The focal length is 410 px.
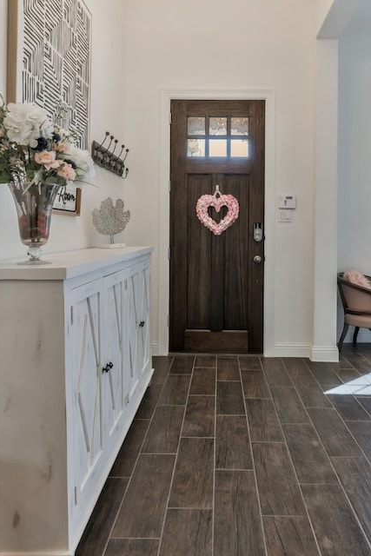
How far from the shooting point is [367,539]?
1.62 meters

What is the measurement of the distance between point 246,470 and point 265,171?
2456 mm

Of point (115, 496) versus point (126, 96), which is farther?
point (126, 96)

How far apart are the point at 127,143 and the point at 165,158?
1.25 ft

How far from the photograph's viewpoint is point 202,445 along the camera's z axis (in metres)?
2.29

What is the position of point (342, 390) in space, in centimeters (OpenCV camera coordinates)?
(115, 80, 300)

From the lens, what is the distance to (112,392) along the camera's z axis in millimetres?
2049

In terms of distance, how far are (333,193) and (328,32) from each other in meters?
1.36

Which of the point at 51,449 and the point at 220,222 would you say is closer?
the point at 51,449

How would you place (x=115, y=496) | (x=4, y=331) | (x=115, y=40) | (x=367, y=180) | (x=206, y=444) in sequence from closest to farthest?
(x=4, y=331), (x=115, y=496), (x=206, y=444), (x=115, y=40), (x=367, y=180)

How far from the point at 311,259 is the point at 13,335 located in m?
2.81

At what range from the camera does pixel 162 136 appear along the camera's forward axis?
363 centimetres

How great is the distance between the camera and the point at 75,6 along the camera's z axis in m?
2.26

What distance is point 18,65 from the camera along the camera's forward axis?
1.66m

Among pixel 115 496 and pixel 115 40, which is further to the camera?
pixel 115 40

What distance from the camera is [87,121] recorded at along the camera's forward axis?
8.55 ft

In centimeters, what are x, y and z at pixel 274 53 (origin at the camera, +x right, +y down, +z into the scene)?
(81, -204, 344)

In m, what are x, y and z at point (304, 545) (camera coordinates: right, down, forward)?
(0.44, 0.97, 1.60)

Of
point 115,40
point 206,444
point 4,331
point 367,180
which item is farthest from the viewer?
point 367,180

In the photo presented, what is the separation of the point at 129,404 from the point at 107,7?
284 cm

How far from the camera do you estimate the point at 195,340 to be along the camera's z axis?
152 inches

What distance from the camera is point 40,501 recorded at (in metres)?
1.46

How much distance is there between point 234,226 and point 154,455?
6.86 feet
